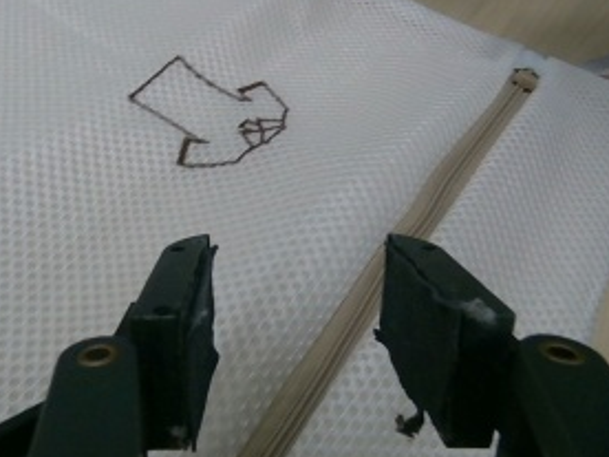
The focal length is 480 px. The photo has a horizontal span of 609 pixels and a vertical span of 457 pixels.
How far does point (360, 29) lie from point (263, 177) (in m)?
0.120

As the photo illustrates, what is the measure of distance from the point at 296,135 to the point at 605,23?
0.815 ft

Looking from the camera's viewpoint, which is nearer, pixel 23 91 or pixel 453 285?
pixel 453 285

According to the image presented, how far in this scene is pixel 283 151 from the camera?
0.664 feet

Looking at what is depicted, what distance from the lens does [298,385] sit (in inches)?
5.83

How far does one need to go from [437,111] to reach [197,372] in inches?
7.64

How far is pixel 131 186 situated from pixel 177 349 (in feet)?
0.395

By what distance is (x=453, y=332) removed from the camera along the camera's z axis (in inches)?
2.91

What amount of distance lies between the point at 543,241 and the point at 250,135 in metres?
0.130

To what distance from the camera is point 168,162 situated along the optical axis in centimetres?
18.6

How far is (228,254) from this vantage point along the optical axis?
168 millimetres

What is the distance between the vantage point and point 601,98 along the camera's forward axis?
0.254 meters

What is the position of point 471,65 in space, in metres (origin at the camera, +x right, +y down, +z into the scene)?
(0.086, -0.085, 0.259)

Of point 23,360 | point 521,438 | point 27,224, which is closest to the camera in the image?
point 521,438

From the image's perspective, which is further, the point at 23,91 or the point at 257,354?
the point at 23,91

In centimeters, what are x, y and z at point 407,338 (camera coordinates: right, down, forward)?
(1.9, 2.0, 9.0)

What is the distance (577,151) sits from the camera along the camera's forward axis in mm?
236

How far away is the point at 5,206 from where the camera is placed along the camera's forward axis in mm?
159

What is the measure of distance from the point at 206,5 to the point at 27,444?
0.783 ft

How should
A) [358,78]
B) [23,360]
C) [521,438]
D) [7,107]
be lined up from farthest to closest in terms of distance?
1. [358,78]
2. [7,107]
3. [23,360]
4. [521,438]

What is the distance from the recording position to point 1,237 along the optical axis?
0.152 m

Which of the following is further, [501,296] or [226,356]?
[501,296]

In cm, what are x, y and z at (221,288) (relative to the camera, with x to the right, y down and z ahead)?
(-2.8, 2.0, 16.0)
